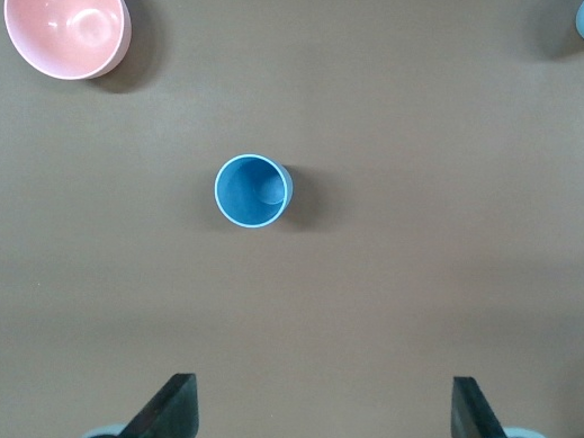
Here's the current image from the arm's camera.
Shift needed to aim at the cup at 253,185, excluding any forward motion? -> 11.8 centimetres left / 7.0 centimetres up
How far away from the viewer does the cup at 253,185 sit? -> 56.0 centimetres
